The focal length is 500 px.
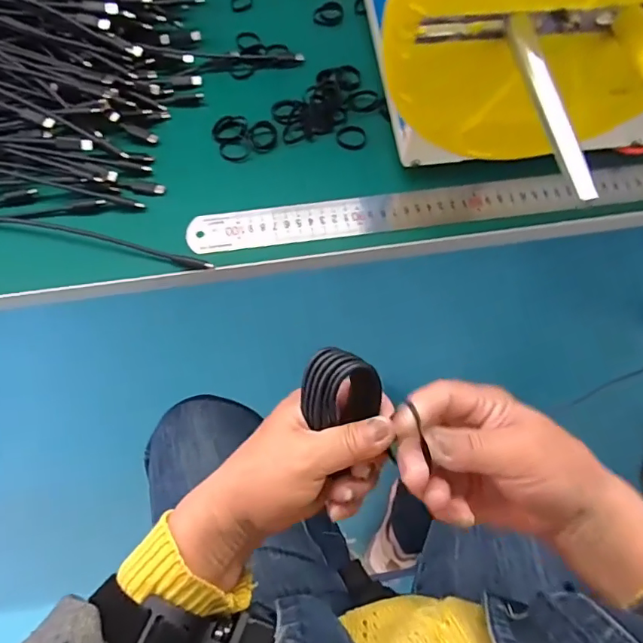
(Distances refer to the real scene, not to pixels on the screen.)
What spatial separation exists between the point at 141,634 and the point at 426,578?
13.10 inches

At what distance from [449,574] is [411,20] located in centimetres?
46.3

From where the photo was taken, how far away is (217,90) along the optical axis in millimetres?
488

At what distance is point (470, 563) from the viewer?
0.473 meters

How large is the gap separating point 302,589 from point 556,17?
457mm

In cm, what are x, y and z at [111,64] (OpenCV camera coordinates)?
(-19.5, -23.9, 46.1)

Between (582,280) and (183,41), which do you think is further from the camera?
(582,280)

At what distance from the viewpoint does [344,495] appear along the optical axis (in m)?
0.272

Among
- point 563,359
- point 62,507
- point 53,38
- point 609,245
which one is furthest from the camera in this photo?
point 62,507

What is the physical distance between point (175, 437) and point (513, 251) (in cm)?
121.4

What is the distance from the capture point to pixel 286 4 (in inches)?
21.41

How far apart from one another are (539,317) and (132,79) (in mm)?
1286

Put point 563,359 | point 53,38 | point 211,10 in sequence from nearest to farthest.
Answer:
point 53,38 → point 211,10 → point 563,359

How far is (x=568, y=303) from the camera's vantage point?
4.497 ft

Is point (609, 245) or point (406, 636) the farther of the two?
point (609, 245)

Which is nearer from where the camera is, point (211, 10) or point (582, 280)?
point (211, 10)

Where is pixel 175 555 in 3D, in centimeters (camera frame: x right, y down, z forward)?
(-7.4, 12.0, 25.4)

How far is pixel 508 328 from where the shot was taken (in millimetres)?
1504

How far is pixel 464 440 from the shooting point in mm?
251

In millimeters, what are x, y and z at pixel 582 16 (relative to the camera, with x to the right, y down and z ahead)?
(138, -161, 262)

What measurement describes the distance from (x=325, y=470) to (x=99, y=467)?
1.685 metres

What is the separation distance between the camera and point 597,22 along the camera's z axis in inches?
10.55

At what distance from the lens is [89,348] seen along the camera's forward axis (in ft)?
5.457
